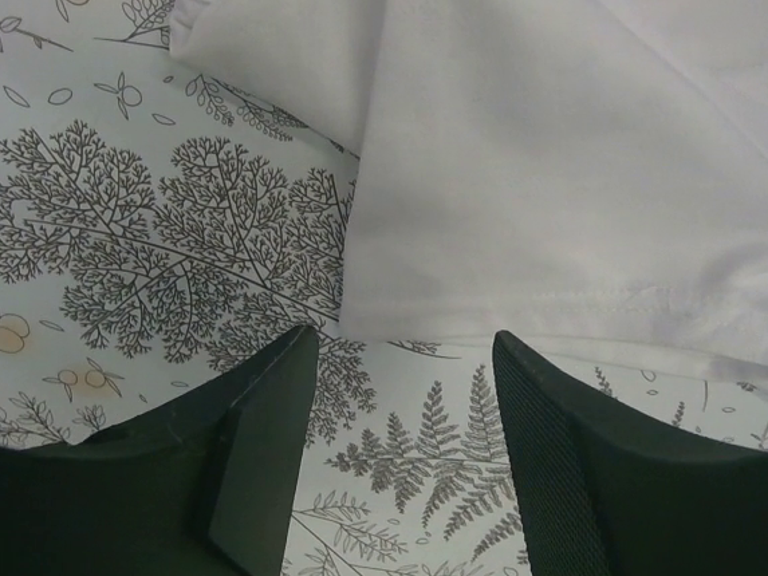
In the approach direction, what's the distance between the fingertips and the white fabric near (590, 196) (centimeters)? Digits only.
5.5
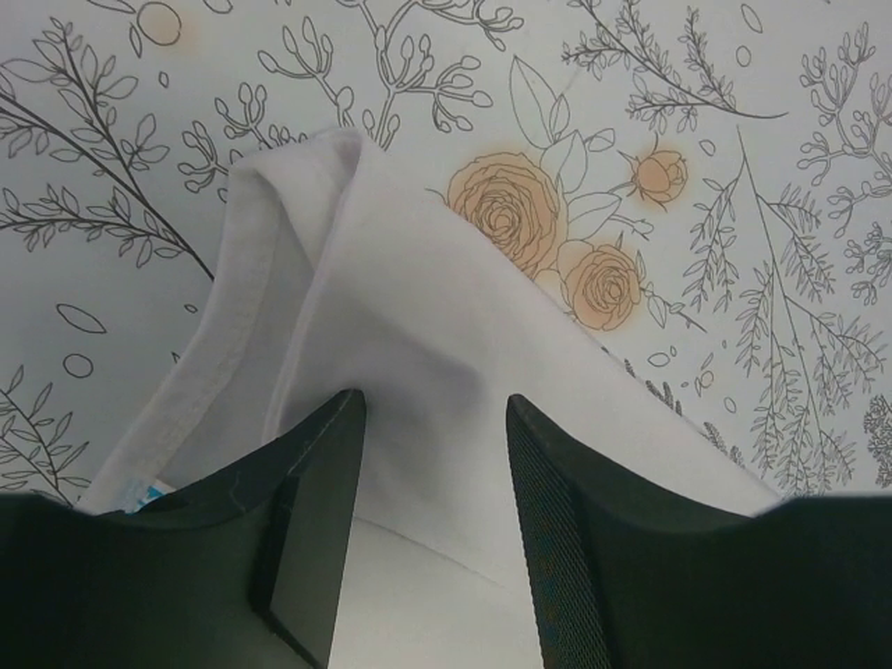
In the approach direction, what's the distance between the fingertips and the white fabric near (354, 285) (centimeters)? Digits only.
2.1
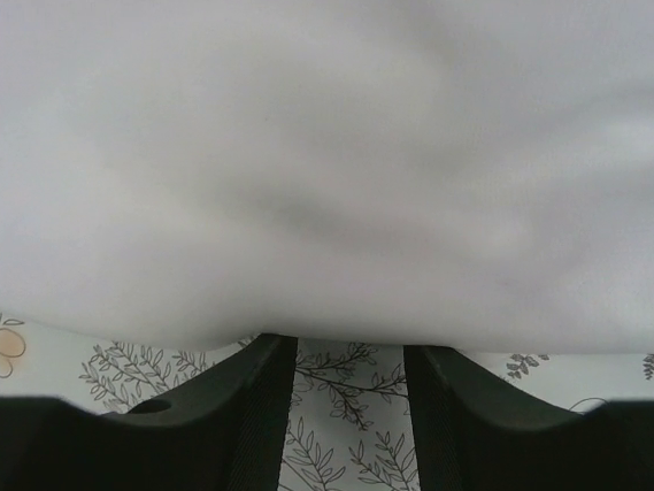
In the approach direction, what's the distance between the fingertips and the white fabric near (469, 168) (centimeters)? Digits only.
2.9
